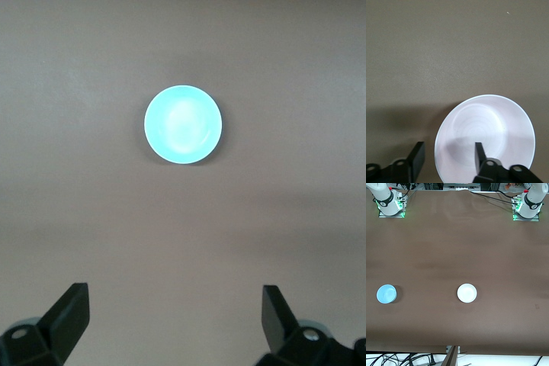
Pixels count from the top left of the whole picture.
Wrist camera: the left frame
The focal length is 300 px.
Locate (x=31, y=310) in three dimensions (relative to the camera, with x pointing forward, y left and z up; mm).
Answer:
(574, 289, -244)

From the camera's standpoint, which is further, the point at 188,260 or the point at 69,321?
the point at 188,260

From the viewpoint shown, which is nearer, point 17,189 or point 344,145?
point 344,145

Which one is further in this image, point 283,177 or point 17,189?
point 17,189

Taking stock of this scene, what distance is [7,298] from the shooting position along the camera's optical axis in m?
0.57

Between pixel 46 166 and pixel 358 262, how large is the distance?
0.58 m

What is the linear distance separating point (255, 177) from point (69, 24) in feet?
1.30

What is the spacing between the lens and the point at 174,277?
54.4 centimetres

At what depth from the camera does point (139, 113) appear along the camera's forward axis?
1.640 feet

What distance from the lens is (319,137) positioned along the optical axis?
0.49 meters

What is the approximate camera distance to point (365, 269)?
0.52 meters

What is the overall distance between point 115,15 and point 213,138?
252 mm

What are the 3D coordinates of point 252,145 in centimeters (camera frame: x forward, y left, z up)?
(49.7, -11.8, 6.3)

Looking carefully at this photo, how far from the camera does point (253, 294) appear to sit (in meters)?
0.54

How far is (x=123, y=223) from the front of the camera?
533 millimetres

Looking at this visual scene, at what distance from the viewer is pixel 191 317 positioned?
1.824ft

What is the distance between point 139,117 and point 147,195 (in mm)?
135
